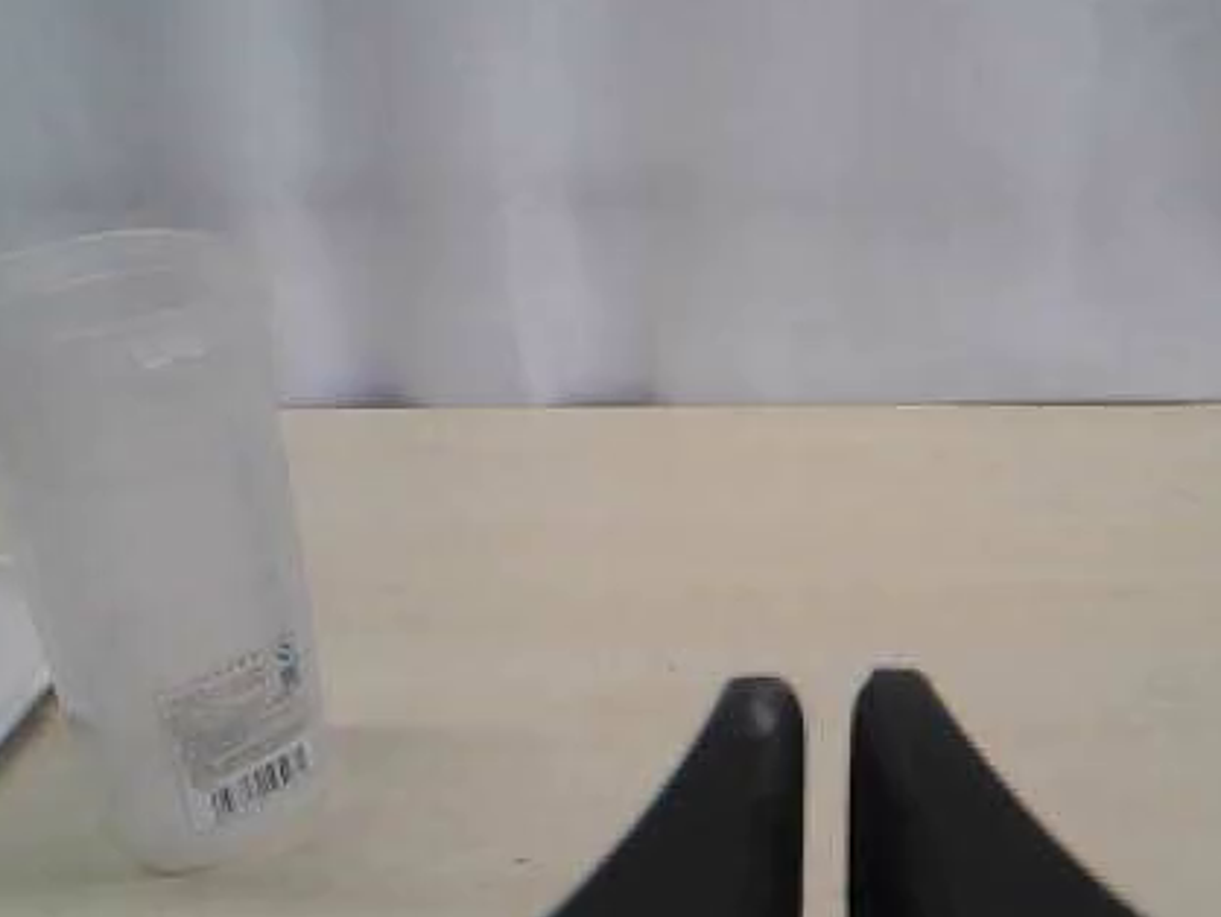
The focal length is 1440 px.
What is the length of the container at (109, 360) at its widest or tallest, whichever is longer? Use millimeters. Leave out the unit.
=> 180
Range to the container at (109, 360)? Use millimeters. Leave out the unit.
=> 377
